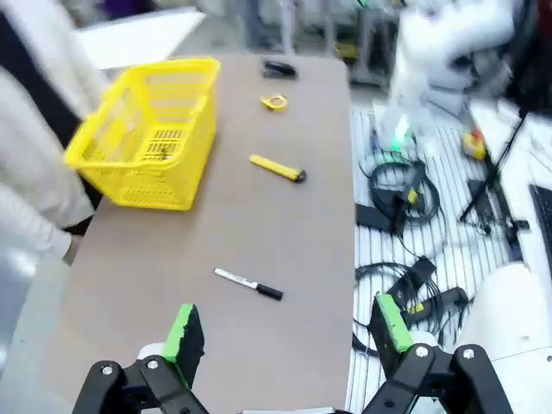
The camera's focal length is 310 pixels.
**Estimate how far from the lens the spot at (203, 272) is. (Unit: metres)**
0.582

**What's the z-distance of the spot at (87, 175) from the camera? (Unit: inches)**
21.1

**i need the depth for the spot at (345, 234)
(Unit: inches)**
24.6

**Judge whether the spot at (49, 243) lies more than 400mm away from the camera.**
yes

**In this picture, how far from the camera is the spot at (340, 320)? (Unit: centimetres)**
52.3

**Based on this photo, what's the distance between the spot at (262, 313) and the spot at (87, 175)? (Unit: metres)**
0.428

